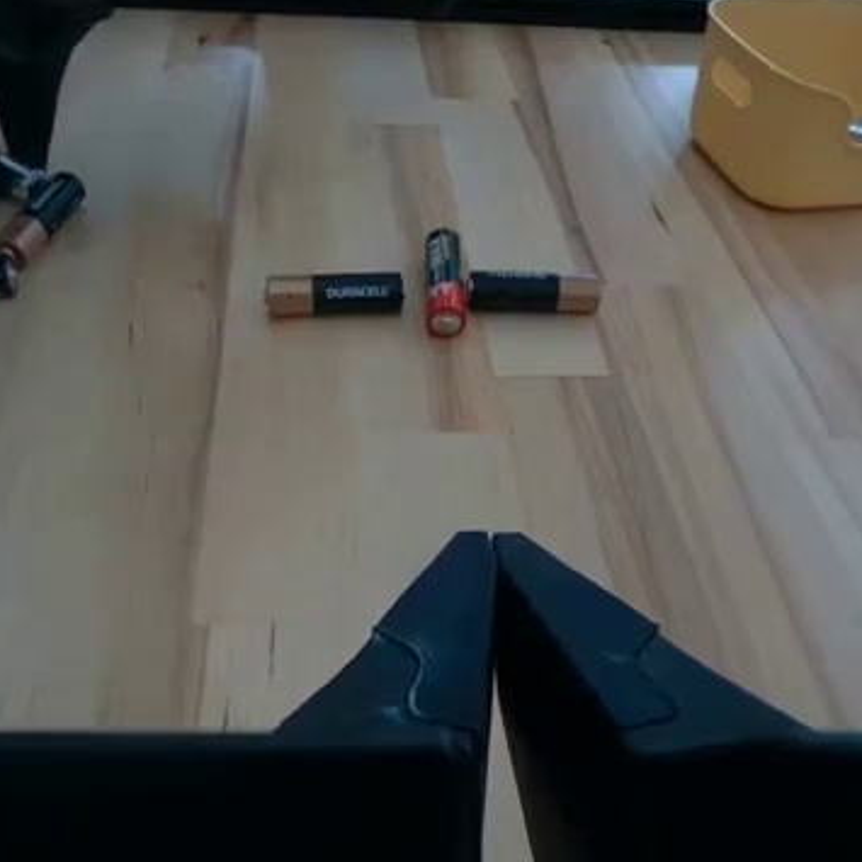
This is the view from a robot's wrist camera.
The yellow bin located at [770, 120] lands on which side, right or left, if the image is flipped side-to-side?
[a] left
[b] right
a
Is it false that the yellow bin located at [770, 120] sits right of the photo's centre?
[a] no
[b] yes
a
